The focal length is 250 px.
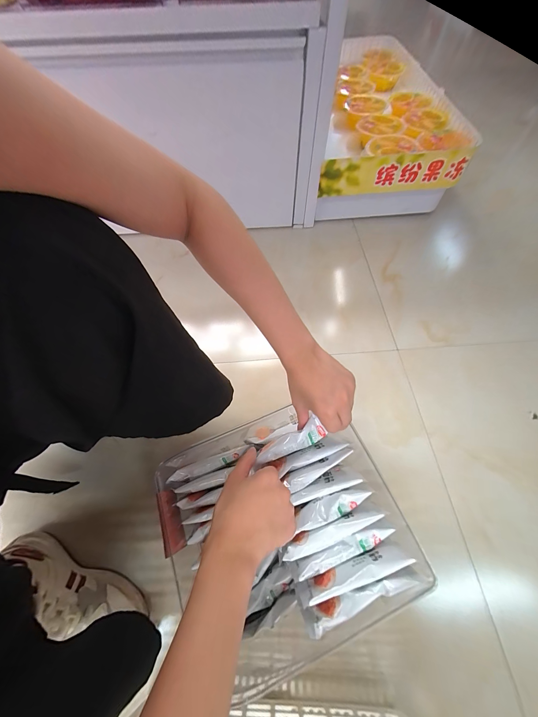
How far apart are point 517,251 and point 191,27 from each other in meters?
1.053

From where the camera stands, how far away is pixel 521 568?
14.95 inches

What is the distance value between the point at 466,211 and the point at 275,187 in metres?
0.597

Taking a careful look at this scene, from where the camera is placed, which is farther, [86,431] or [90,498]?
[90,498]

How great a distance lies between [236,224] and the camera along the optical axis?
0.857ft

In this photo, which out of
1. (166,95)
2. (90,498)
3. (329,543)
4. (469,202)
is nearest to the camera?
(329,543)

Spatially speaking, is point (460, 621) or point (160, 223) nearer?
point (160, 223)

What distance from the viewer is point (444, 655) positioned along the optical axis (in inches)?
13.54

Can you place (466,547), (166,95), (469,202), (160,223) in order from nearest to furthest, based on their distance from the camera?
1. (160,223)
2. (466,547)
3. (166,95)
4. (469,202)

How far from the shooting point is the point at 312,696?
33.3 cm

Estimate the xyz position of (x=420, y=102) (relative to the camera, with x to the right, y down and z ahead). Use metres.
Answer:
(0.432, -0.731, 0.712)

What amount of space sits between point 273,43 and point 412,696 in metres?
1.032

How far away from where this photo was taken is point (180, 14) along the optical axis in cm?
42.5

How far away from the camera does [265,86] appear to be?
0.472 m

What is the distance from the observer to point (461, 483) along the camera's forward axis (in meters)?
0.448

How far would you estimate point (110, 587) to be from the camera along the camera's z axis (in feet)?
1.182

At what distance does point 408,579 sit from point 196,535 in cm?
27.1

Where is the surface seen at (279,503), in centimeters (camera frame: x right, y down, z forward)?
(1.1, 15.3, 26.3)

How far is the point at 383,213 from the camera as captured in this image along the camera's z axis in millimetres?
729

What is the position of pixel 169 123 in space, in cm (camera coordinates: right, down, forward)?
(-22.7, -54.0, 57.3)

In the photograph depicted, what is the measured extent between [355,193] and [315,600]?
0.849m

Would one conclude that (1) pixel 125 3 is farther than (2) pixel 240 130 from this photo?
No

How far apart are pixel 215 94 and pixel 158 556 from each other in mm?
875
